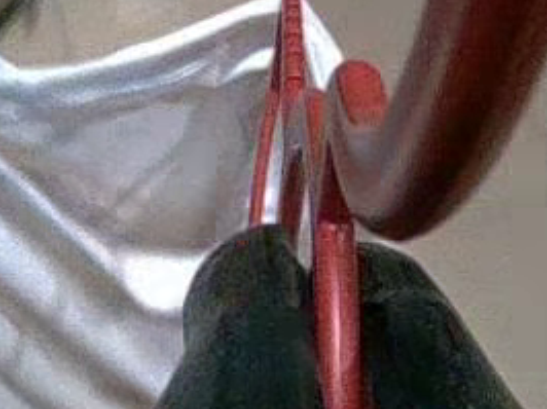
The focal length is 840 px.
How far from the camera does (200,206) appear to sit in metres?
0.183

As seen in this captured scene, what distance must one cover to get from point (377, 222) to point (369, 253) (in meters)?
0.013

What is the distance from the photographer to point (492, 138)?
63mm

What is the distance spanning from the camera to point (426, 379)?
0.066m

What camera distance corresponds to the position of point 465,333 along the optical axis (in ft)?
0.238

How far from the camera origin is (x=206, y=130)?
173 mm

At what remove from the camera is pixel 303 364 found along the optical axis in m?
0.065

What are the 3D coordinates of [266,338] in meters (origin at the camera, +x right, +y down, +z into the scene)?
(-0.001, 0.011, 0.067)

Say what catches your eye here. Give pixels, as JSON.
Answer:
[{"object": "red hanger", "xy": [327, 309]}]

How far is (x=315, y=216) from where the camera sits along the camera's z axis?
0.261 feet

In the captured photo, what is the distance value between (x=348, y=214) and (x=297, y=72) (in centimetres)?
5.8

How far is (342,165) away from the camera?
70 millimetres

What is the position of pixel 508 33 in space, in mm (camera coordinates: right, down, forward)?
(18, -13, 65)
